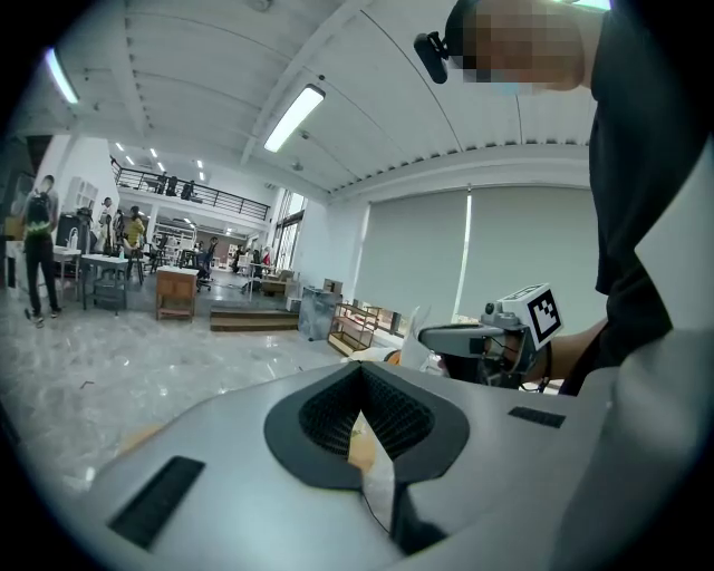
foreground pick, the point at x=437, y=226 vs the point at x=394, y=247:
the point at x=437, y=226
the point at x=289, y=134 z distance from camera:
146 centimetres
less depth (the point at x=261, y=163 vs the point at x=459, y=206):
the point at x=459, y=206
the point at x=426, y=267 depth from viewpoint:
222 centimetres
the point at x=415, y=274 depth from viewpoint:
234 centimetres
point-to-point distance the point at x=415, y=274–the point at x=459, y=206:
111 centimetres
